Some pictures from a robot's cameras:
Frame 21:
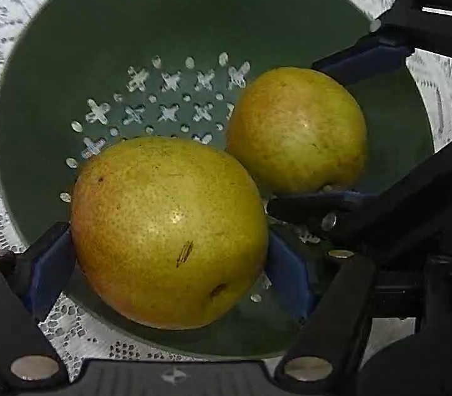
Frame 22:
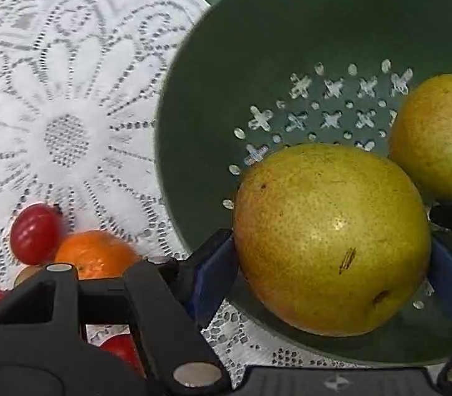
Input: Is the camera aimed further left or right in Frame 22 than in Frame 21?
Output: left
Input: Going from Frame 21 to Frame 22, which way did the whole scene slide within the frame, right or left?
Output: right
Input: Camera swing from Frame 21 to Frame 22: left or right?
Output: left
